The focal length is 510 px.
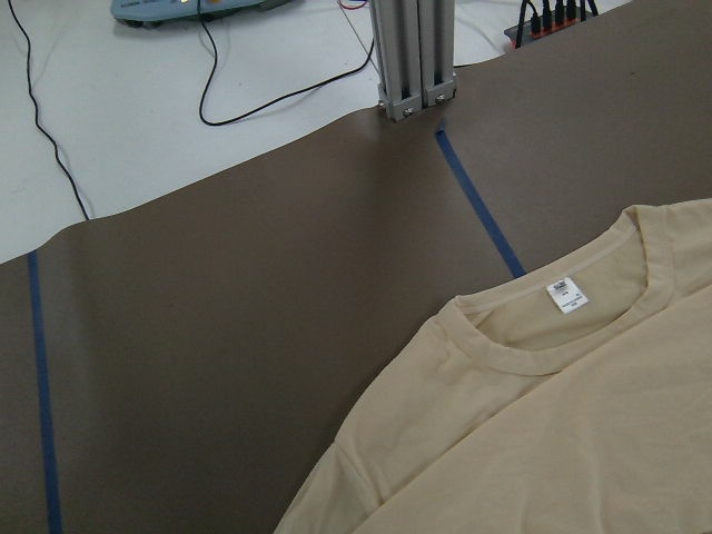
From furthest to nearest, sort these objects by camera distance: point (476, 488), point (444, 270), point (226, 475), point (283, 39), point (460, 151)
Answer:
point (283, 39), point (460, 151), point (444, 270), point (226, 475), point (476, 488)

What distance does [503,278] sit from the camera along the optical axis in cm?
40.8

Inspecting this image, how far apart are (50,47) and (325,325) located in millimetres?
697

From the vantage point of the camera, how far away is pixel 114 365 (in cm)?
43.0

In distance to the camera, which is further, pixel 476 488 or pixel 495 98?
pixel 495 98

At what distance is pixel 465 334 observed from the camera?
0.390 metres

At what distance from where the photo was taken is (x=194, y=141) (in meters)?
0.660

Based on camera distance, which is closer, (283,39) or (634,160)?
(634,160)

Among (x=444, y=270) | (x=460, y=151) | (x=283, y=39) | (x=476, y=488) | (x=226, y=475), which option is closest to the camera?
(x=476, y=488)

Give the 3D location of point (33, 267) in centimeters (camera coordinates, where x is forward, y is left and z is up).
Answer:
(48.5, 30.5, -0.2)

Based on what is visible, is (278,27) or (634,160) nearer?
(634,160)

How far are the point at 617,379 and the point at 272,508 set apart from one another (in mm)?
261

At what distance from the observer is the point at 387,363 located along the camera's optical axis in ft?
1.299

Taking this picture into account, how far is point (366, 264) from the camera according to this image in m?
0.433

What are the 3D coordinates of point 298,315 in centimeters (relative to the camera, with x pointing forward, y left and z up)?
(42.3, 4.8, -4.1)

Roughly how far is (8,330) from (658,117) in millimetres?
606

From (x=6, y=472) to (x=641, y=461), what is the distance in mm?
472

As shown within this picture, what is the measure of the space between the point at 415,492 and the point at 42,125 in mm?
700

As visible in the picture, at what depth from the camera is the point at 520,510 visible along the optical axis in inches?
13.36

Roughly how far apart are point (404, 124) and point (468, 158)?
0.236 ft

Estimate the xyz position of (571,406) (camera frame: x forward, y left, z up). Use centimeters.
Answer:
(36.0, -15.0, -9.9)

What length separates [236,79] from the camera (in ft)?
2.283

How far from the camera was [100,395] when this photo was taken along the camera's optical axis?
0.421 meters
